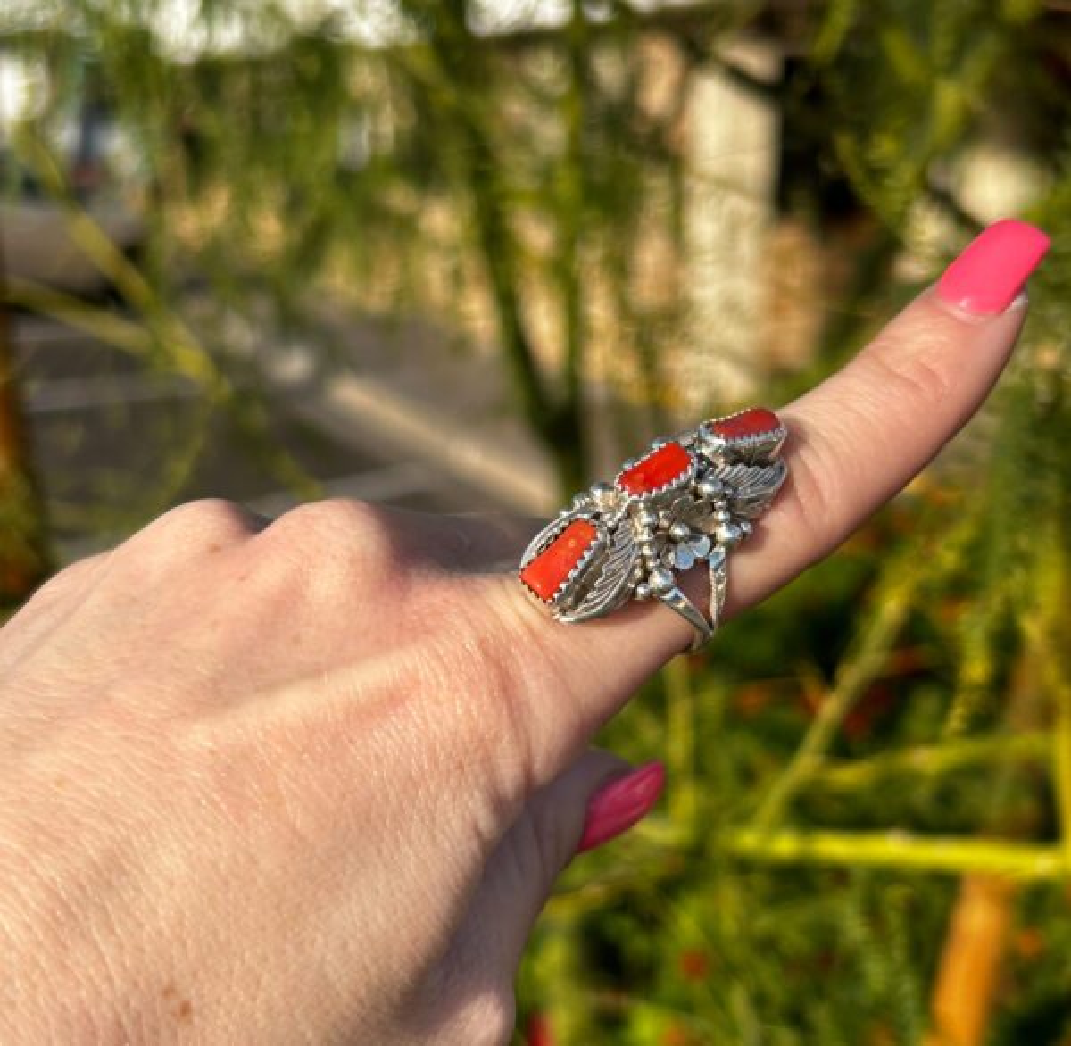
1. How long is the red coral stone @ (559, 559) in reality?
Looks like 0.011 m.
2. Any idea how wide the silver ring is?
Something like 0.023 m.
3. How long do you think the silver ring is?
Approximately 0.037 m.
